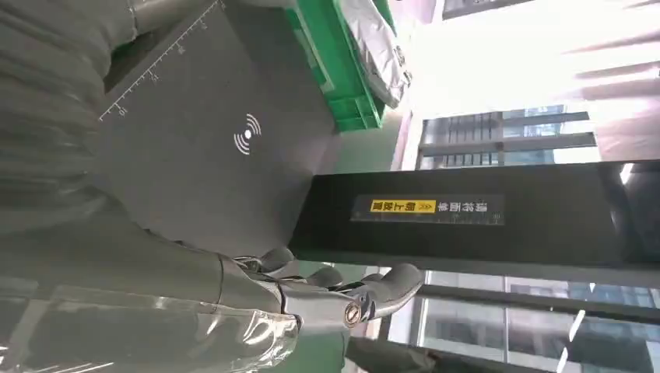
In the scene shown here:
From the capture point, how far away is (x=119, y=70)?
0.24 m

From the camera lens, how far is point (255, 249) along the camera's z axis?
395mm

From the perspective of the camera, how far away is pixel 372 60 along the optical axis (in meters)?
0.47
